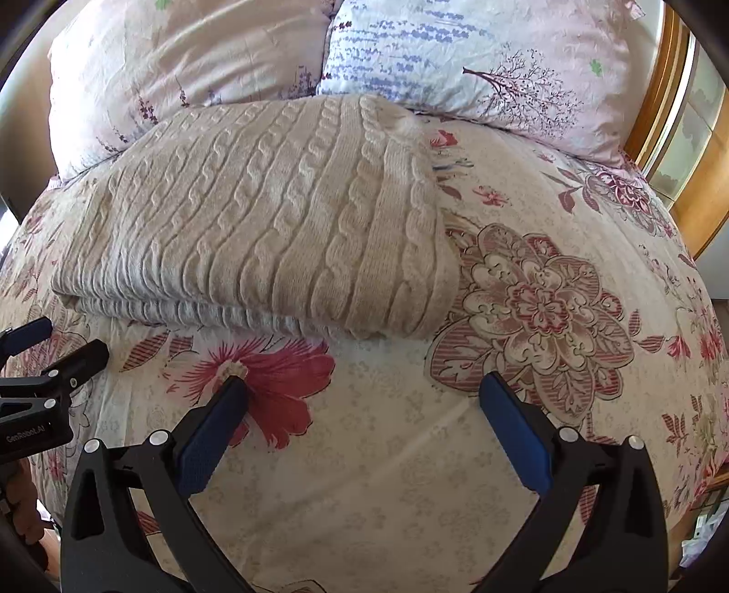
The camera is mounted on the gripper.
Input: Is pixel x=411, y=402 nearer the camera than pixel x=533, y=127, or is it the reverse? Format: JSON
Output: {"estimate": "pixel x=411, y=402"}
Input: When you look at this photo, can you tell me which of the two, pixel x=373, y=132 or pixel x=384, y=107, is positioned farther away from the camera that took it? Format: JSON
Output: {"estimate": "pixel x=384, y=107"}
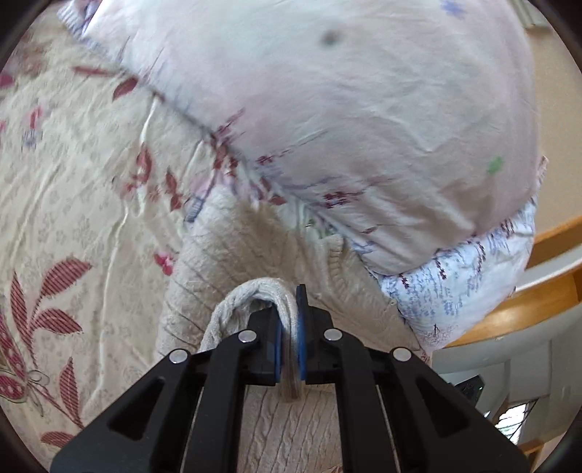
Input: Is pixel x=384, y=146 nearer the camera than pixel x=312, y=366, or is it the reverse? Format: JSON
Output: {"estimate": "pixel x=312, y=366"}
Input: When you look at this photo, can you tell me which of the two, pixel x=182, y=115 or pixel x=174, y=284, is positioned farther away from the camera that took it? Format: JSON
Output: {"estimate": "pixel x=182, y=115"}
